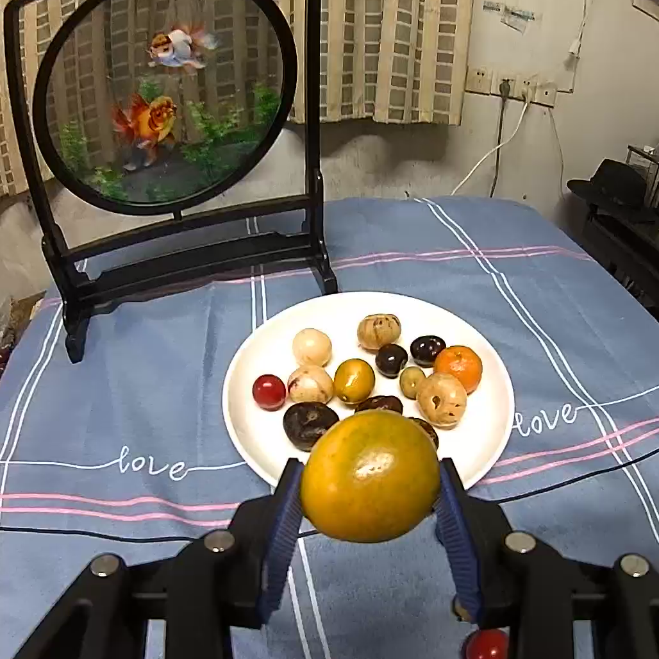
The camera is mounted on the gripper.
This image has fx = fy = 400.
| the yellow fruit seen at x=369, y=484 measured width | 3.8 cm |
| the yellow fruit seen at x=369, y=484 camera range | 9.9 cm |
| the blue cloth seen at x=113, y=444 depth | 30.8 cm |
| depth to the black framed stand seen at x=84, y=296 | 42.0 cm |
